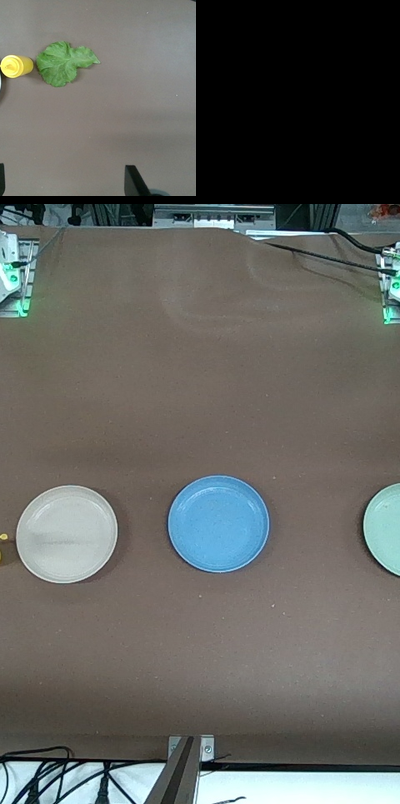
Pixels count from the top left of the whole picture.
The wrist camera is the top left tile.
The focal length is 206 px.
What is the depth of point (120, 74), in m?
0.58
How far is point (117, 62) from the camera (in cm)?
57.8
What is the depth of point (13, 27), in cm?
55.2
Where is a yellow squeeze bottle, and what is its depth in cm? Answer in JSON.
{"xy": [18, 66], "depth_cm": 42.1}
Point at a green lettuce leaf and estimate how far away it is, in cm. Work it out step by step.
Position in the image: (64, 63)
Endpoints: (41, 75), (85, 47)
Apparent size = sqrt((85 - 41)^2 + (75 - 47)^2) = 52 px
Physical size: about 14.3 cm
Depth = focal length * physical size / apparent size = 206 * 14.3 / 52 = 56.7 cm
